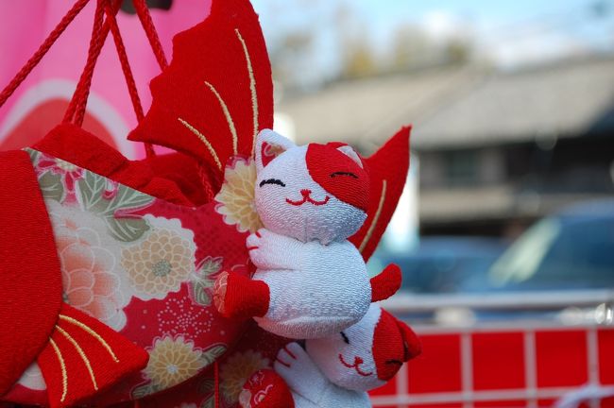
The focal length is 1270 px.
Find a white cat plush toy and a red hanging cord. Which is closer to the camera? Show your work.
White cat plush toy: at (305, 244), depth ≈ 39.6 cm
Red hanging cord: at (127, 71), depth ≈ 45.3 cm
Comparison: 39.6 < 45.3
Answer: white cat plush toy
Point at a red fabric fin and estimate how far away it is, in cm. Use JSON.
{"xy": [108, 161], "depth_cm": 40.2}
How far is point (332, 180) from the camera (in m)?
0.392
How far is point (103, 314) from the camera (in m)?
0.387
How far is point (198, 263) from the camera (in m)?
0.401
